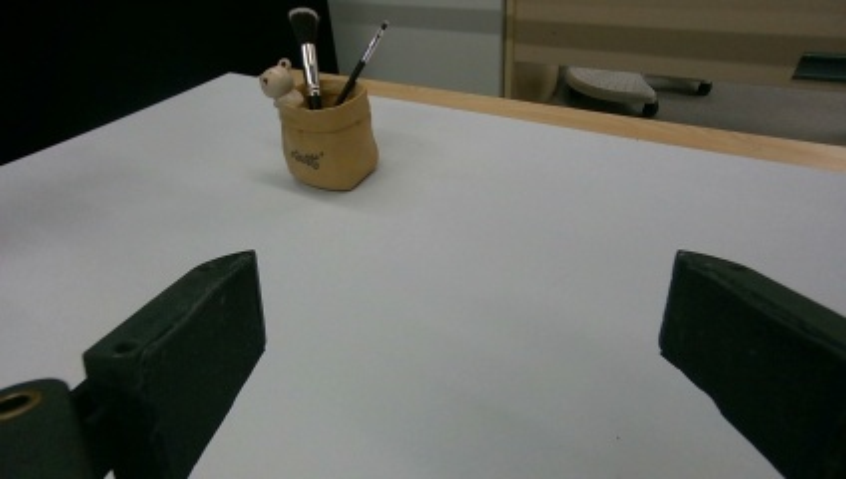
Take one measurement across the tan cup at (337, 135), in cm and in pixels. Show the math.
Real size ≈ 7.6 cm
Edge pixels: (284, 145), (370, 129)
Size in the image = √((370 - 284)² + (145 - 129)²) = 87 px
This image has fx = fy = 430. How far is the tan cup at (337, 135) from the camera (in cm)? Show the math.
Depth = focal length · real size / size in the image = 430 · 7.6 / 87 = 37.6 cm
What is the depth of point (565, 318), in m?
0.255
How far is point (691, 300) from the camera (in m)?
0.081
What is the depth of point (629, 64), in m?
1.355
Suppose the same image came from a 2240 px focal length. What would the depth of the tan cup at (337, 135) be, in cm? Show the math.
Depth = focal length · real size / size in the image = 2240 · 7.6 / 87 = 195.7 cm
